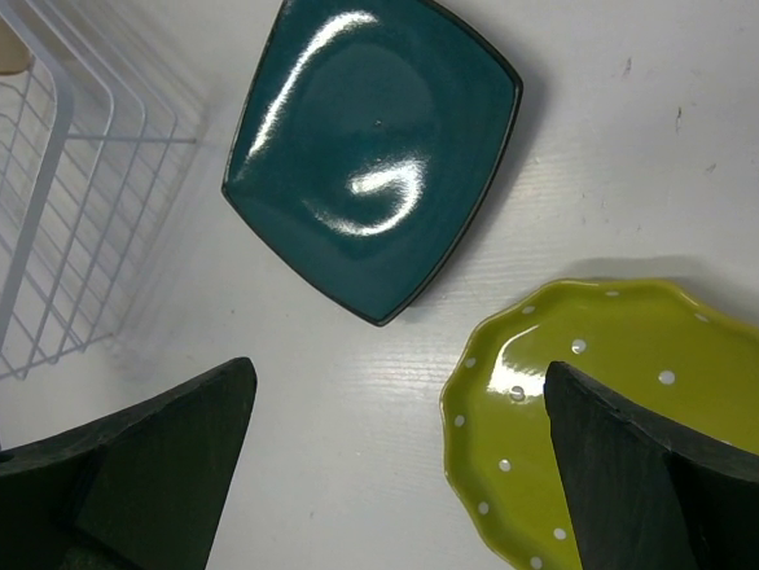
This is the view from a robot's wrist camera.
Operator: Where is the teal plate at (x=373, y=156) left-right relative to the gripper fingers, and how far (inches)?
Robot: Left: 0.9 in.
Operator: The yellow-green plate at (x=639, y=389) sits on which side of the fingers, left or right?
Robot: Right.
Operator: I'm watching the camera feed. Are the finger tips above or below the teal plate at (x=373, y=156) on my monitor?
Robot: Below.
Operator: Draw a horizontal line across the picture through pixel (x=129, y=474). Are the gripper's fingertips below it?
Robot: No.
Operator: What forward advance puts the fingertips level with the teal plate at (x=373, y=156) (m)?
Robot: About 0.189 m.
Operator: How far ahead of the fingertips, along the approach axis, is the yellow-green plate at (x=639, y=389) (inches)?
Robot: About 2.3 in.
